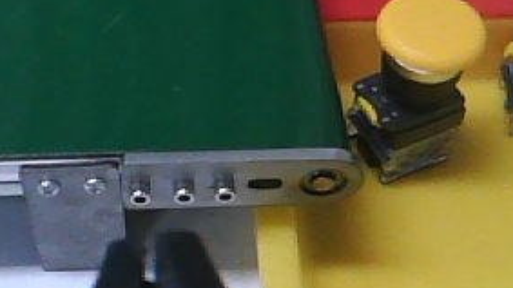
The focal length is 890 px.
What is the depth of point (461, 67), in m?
0.31
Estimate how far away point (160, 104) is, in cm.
30.7
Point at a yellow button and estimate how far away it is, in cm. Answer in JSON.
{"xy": [432, 29], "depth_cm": 31.8}
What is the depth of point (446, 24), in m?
0.32
